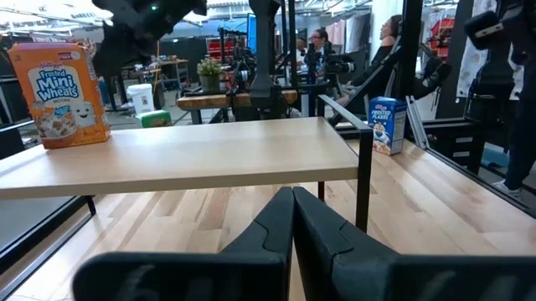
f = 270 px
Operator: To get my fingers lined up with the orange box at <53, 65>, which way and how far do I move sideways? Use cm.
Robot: Left 27.0 centimeters.
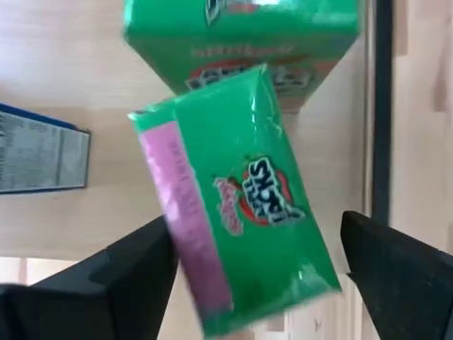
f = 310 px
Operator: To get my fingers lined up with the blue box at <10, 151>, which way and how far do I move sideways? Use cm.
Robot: Left 11.5 centimeters.
